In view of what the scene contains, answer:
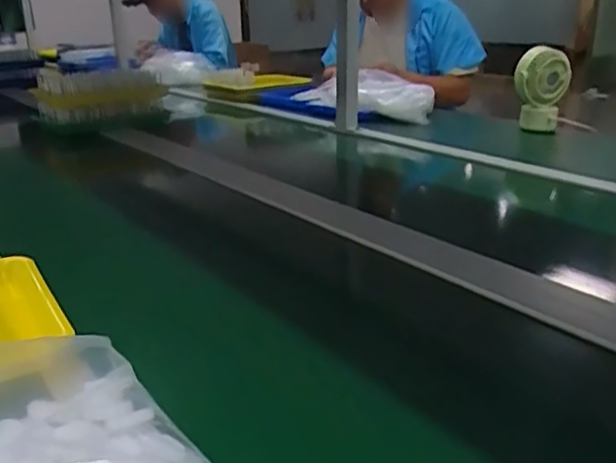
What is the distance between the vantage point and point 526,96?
1436 millimetres

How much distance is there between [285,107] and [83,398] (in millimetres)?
1655

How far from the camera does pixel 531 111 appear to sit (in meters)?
1.478

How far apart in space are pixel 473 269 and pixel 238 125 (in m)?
1.464

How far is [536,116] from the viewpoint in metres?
1.481

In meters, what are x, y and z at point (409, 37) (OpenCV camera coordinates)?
(0.319, -0.610, 1.923)

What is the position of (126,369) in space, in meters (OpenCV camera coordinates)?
(-0.144, 0.110, 0.488)

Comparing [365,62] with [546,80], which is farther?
[365,62]

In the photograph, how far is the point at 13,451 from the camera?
15.68 inches

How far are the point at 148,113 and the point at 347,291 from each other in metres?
0.703

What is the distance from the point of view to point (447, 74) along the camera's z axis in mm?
1924

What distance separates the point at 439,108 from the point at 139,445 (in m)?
1.752

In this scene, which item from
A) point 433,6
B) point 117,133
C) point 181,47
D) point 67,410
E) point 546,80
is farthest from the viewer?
point 181,47

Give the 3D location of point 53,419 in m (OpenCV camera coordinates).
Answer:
(-0.191, 0.141, 0.460)

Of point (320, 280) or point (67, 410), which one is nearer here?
point (67, 410)

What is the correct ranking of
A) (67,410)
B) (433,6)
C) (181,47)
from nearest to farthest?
(67,410)
(433,6)
(181,47)

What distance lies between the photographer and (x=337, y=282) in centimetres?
151.8

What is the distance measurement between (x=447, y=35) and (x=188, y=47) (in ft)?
3.101

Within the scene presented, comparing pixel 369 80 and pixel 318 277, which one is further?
pixel 369 80

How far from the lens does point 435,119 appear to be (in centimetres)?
200.9

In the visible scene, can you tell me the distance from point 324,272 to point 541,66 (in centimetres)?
69.2

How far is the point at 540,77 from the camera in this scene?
140.7 centimetres

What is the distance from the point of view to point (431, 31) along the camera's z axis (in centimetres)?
194.3
